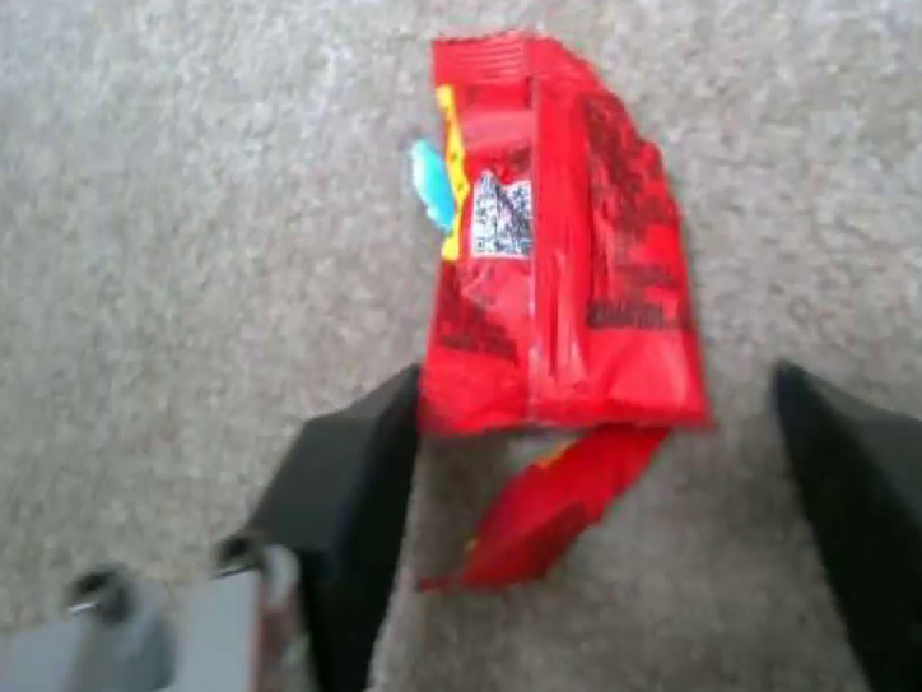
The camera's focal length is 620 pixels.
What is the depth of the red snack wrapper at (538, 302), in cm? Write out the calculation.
True span ≈ 5.1 cm
Endpoints: (434, 318), (688, 281)
Apparent span = √((688 − 434)² + (318 − 281)²) = 257 px
Depth = focal length × true span / apparent span = 620 × 5.1 / 257 = 12.3 cm
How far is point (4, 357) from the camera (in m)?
0.139
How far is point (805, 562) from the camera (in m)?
0.117
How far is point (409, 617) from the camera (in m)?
0.120
